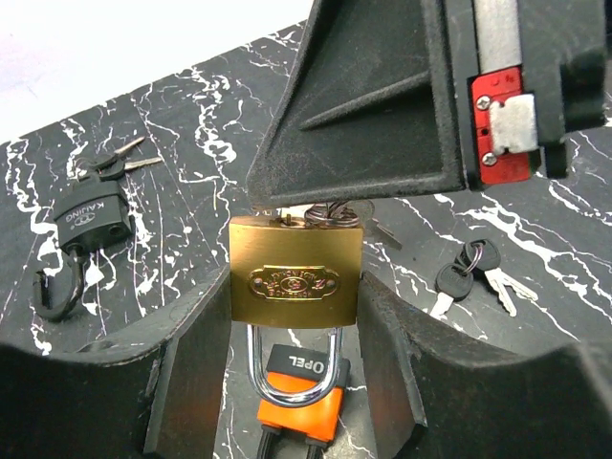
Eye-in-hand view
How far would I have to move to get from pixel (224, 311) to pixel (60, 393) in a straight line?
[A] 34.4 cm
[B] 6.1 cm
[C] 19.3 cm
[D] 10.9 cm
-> [B] 6.1 cm
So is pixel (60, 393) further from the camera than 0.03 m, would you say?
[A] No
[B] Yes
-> [B] Yes
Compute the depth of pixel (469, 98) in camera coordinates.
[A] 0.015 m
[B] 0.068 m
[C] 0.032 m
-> [B] 0.068 m
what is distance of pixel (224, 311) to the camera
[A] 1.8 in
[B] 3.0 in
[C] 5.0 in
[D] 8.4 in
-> [C] 5.0 in
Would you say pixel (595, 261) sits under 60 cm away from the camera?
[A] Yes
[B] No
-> [A] Yes
